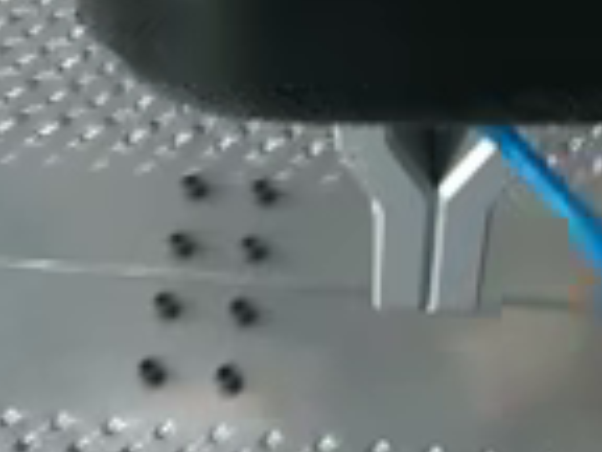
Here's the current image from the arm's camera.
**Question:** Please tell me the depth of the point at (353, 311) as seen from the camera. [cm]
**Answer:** 49.8 cm

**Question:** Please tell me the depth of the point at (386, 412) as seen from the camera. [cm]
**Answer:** 47.2 cm

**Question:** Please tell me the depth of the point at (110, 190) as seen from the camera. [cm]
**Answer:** 54.2 cm

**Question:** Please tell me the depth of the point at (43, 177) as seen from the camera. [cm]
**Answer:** 54.8 cm

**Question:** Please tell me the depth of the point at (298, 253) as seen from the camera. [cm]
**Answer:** 51.6 cm

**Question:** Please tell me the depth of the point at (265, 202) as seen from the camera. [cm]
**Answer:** 53.2 cm

